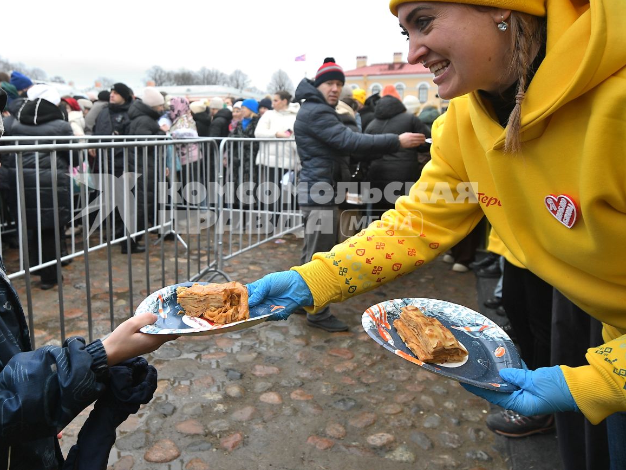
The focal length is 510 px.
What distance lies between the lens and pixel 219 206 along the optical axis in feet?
19.9

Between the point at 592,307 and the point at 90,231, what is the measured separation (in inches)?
276

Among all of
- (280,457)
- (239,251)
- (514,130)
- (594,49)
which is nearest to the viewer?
(594,49)

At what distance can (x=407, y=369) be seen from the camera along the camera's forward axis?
4.32m

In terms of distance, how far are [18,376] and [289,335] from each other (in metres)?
3.69

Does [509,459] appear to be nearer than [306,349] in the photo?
Yes

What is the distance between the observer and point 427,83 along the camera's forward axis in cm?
5912

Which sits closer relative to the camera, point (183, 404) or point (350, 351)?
point (183, 404)

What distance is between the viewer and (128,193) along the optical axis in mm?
4754

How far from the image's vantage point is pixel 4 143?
5509 millimetres

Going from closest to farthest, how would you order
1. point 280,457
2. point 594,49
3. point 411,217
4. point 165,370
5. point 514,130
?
point 594,49, point 514,130, point 411,217, point 280,457, point 165,370

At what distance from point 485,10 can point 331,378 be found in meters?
3.20

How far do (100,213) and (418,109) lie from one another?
7111 millimetres

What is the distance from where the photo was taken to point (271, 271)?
688cm

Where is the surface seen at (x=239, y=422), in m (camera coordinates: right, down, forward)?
(-0.51, 1.25, 3.43)

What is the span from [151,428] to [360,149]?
140 inches

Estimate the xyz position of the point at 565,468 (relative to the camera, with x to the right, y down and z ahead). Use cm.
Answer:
(124, 115, 270)

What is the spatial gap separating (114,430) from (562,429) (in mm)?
2149

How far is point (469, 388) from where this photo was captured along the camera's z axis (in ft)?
5.19

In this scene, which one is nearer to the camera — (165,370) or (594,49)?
(594,49)

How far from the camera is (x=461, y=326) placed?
2.08 metres

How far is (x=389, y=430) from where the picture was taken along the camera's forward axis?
3464mm

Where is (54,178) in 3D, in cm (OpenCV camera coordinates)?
(-192, -42, 357)
